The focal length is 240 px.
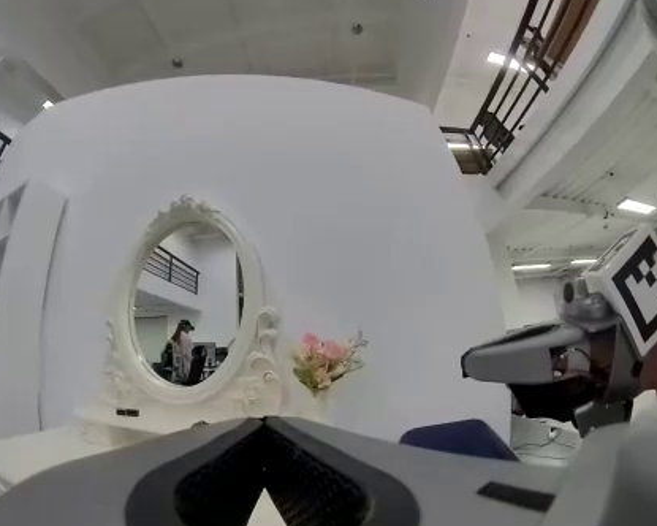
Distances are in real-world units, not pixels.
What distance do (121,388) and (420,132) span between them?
4.963 feet

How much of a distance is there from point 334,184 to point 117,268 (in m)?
0.903

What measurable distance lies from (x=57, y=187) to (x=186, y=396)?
1.559 m

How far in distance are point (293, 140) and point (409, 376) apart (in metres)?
0.946

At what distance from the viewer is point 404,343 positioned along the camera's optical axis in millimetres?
687

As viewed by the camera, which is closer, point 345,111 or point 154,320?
point 154,320

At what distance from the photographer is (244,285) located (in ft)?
2.185

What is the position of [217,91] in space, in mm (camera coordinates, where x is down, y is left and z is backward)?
(-970, 540, -1086)

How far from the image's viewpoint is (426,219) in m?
0.836

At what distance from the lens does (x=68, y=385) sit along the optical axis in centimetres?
50.4

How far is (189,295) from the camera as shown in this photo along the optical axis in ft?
2.310

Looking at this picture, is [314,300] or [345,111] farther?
[345,111]

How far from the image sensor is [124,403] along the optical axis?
500 millimetres

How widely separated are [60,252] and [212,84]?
124.4cm

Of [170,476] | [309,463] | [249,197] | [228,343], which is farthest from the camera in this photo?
[249,197]

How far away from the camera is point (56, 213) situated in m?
0.736

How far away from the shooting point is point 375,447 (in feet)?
0.228

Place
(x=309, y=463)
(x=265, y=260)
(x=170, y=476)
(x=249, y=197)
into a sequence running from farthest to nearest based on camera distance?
(x=249, y=197)
(x=265, y=260)
(x=309, y=463)
(x=170, y=476)

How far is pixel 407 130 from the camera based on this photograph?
3.251 ft

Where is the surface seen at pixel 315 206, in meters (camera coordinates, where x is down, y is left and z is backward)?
(-0.194, 0.040, -0.828)

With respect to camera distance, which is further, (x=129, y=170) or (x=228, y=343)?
(x=129, y=170)

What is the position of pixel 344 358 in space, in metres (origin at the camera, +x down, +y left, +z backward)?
(0.226, -0.044, -0.551)

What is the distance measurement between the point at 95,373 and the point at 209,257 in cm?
64.2
